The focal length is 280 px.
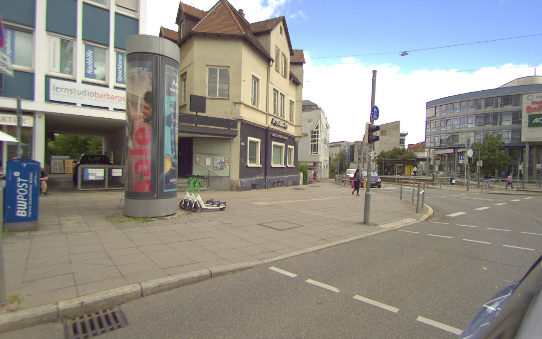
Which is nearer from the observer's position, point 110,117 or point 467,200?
point 110,117

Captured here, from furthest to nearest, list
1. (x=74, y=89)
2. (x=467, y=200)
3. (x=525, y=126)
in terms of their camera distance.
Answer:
(x=525, y=126) → (x=467, y=200) → (x=74, y=89)

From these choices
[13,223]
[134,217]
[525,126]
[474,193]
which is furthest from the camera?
[525,126]

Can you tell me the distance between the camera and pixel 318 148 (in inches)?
1588

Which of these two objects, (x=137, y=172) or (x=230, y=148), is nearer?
(x=137, y=172)

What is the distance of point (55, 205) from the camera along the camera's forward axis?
8814mm

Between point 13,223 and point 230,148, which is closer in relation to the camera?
point 13,223

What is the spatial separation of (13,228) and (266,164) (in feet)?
49.7

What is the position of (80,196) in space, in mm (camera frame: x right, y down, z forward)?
(-7269, 1122, 10894)

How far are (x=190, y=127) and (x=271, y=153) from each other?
24.8 feet

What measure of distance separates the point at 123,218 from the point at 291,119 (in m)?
19.6

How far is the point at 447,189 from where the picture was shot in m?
22.4

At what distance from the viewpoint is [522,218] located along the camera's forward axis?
915cm

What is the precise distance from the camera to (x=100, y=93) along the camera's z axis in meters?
11.9

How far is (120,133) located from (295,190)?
468 inches

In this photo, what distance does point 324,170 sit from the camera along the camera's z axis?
159 ft

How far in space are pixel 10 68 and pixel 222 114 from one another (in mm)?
13340

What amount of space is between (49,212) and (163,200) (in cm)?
316

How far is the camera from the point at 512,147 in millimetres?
56995

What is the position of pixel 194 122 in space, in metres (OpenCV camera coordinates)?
(-3.73, -2.14, 14.27)

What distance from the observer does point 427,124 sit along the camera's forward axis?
230ft

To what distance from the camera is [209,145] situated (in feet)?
52.7

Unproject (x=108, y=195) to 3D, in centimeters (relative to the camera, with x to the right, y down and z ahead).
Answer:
(-660, 115, 1162)
